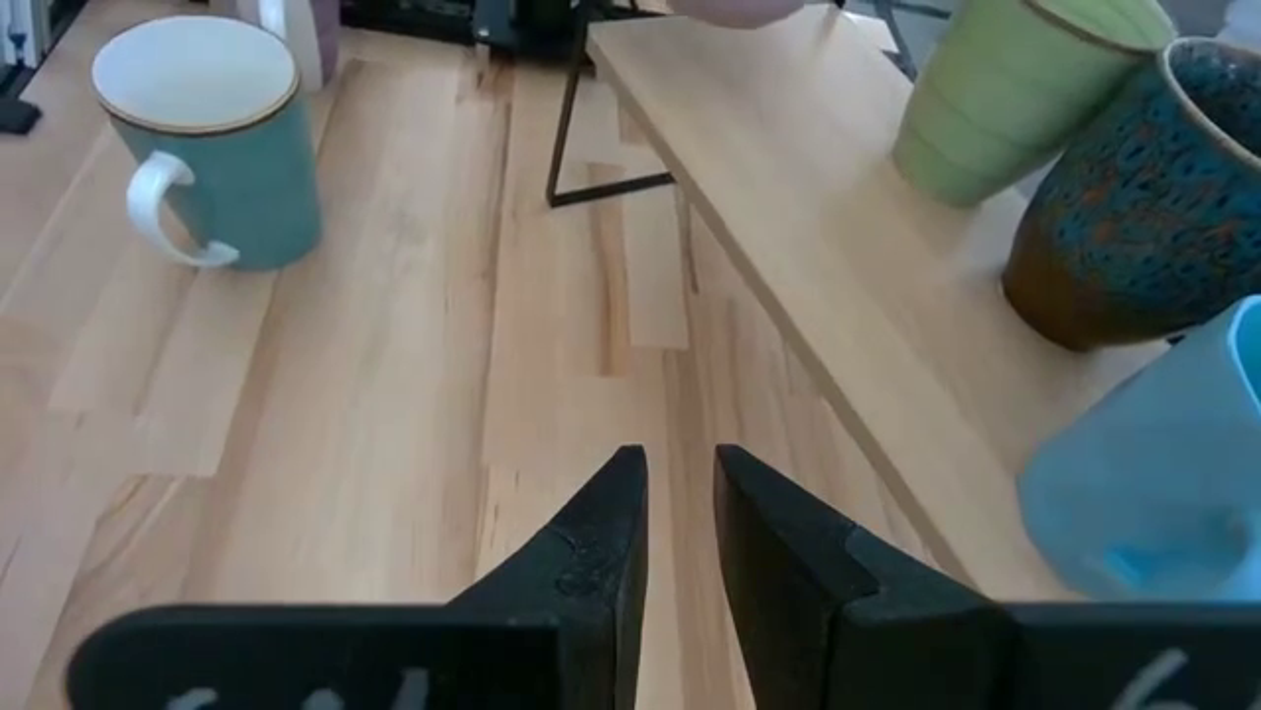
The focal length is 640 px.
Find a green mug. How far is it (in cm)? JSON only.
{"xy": [194, 75], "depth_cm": 32.5}
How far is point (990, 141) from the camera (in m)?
0.304
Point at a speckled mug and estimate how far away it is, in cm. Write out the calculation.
Pixel: (1135, 249)
Endpoints: (1131, 79), (1131, 342)
Apparent span = 342 - 79 = 263 px
Actual span: about 10.9 cm
Depth = focal length * actual span / apparent span = 640 * 10.9 / 263 = 26.5 cm
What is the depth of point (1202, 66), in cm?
25.8
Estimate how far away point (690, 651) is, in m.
0.342
